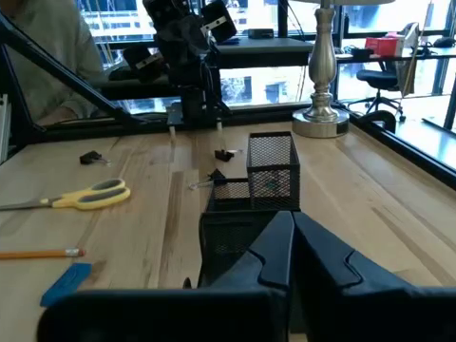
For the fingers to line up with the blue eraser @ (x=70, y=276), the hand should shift 0.206m to the left.
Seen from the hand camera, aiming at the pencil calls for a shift down.
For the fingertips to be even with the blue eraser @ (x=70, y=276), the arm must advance 0.153m.
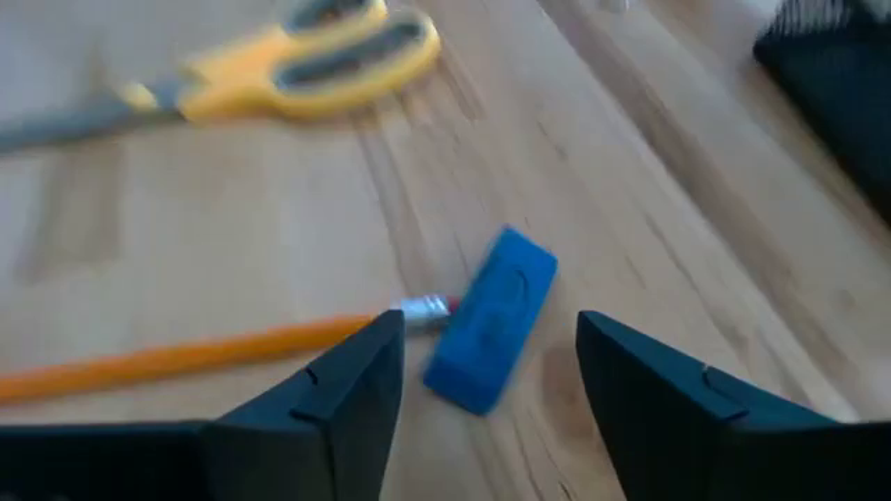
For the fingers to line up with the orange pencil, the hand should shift 0.104m to the left.
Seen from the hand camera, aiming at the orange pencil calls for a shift down.
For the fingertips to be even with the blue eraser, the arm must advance 0.012m.
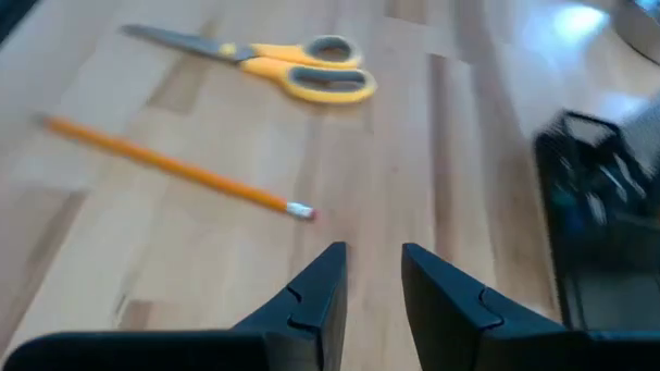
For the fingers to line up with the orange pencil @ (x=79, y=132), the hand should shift 0.179m to the left.
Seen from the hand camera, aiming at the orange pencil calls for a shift up.
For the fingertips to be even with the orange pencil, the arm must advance 0.124m.
